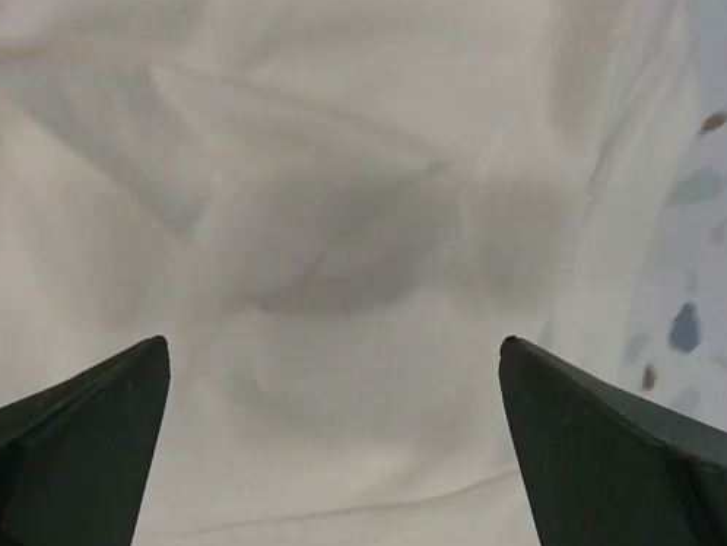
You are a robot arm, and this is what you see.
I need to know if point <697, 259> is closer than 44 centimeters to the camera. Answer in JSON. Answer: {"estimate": true}
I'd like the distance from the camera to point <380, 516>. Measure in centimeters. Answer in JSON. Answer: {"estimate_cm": 23.9}
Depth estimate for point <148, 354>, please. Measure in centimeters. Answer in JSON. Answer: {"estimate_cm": 13.0}
